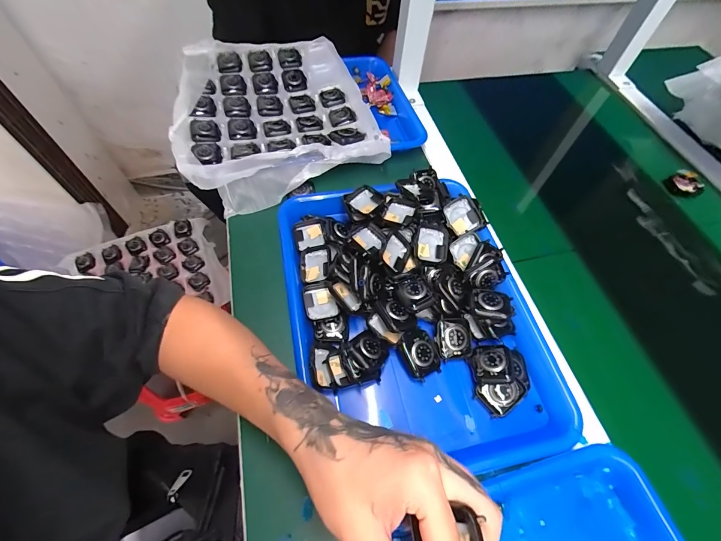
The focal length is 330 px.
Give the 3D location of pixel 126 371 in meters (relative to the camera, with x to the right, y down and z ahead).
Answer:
(-0.202, 0.087, 0.288)

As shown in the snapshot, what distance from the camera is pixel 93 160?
1056 millimetres

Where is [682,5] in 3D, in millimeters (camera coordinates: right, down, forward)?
(1077, -887, 1117)

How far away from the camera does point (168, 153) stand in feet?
4.172

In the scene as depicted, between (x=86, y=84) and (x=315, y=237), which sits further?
(x=86, y=84)

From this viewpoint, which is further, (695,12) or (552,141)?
(695,12)

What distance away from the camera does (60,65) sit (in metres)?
0.943

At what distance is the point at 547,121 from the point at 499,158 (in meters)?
0.119

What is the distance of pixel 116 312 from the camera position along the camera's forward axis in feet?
0.947

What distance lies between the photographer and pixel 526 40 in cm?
122.1

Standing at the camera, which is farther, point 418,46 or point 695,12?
point 695,12

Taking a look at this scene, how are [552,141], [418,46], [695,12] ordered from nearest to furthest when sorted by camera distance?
[418,46], [552,141], [695,12]

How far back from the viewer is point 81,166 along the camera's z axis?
1.018 metres

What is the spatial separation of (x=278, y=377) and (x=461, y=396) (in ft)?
0.612

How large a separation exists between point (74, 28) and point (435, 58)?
1109mm

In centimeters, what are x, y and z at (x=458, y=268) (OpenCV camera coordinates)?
(11.2, -0.2, 38.2)

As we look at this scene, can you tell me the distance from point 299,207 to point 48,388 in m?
0.289

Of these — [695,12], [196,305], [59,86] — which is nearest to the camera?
[196,305]

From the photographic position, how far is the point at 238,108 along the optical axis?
49.8 centimetres

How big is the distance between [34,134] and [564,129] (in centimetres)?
131.0

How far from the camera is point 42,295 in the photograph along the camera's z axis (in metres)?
0.255

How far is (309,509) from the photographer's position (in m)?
0.282

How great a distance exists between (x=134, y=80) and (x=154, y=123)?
162 millimetres
